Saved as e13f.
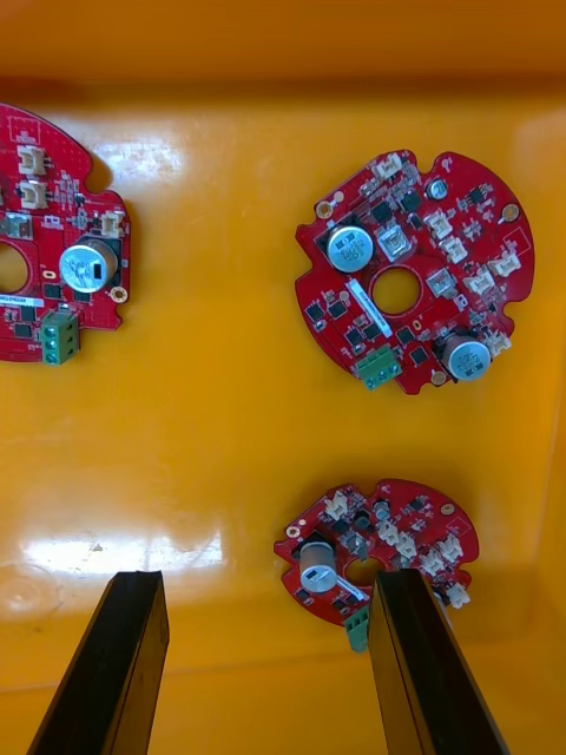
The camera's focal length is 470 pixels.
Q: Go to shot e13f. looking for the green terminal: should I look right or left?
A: left
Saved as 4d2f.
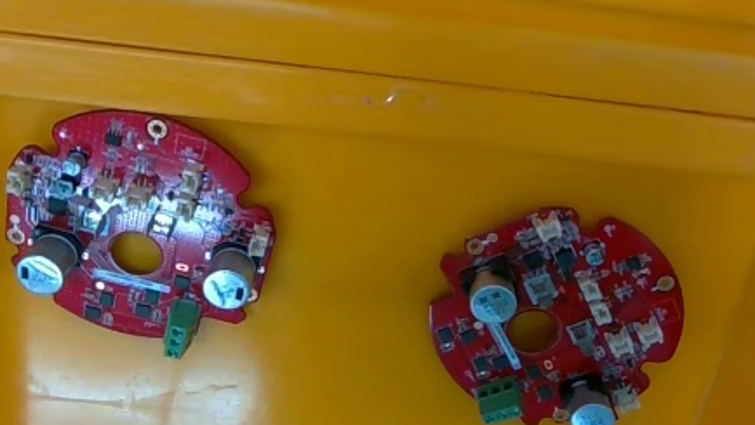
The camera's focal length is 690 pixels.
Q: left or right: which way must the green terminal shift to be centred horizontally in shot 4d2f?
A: left
